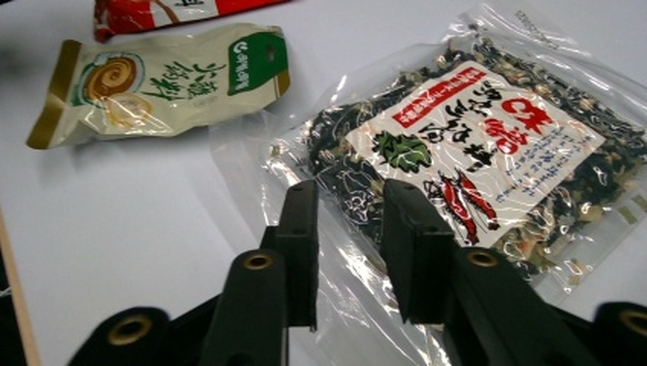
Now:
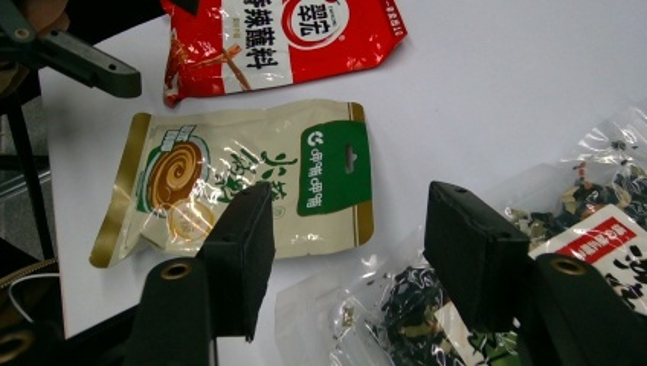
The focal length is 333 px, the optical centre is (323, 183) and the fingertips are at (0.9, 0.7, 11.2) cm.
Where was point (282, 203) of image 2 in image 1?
[214, 94]
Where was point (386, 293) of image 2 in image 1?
[306, 131]
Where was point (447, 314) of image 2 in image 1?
[355, 137]
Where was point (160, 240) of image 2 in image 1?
[99, 127]
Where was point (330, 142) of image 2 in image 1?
[253, 47]
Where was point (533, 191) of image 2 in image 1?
[415, 59]
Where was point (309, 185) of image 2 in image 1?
[236, 77]
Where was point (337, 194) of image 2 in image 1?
[261, 75]
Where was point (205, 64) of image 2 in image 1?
[133, 2]
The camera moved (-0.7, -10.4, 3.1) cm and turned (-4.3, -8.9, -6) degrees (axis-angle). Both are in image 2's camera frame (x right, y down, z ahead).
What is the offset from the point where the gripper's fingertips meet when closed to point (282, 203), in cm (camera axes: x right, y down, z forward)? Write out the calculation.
In image 1: (214, 94)
Lens distortion: small
Corrected for the turn = (214, 94) rotated by (4.3, 8.9, 6) degrees = (278, 62)
Disparity in y = 62 - 203 = -141 px
Pixels from centre = 62 - 183 = -121 px
Depth = (focal length × move down - pixels from centre × move ahead) / disparity = (333 × (-10.4) - (-121) × 3.1) / (-141) = (-3463.2 - (-375.1)) / (-141) = -3088.1 / (-141) = 21.9 cm
Right of the camera = (x - centre x) × depth / focal length = (282 - 323) × 21.9 / 333 = -2.7 cm
Down from the camera = (y - centre y) × depth / focal length = (203 - 183) × 21.9 / 333 = 1.3 cm
From the fingertips = (right, down, depth) - fingertips = (-2.7, 1.3, 21.9) - (0.9, 0.7, 11.2) = (-3.6, 0.6, 10.7) cm
Would the fingertips close on that exact spot? no
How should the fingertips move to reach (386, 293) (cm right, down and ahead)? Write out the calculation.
In image 1: (306, 131)
Lens distortion: small
Corrected for the turn = (306, 131) rotated by (4.3, 8.9, 6) degrees = (365, 106)
Disparity in y = 106 - 293 = -187 px
Pixels from centre = 106 - 183 = -77 px
Depth = (focal length × move down - pixels from centre × move ahead) / disparity = (333 × (-10.4) - (-77) × 3.1) / (-187) = (-3463.2 - (-238.7)) / (-187) = -3224.5 / (-187) = 17.2 cm
Right of the camera = (x - centre x) × depth / focal length = (386 - 323) × 17.2 / 333 = 3.3 cm
Down from the camera = (y - centre y) × depth / focal length = (293 - 183) × 17.2 / 333 = 5.7 cm
From the fingertips = (right, down, depth) - fingertips = (3.3, 5.7, 17.2) - (0.9, 0.7, 11.2) = (2.4, 5.0, 6.0) cm
Would the fingertips close on that exact spot? no
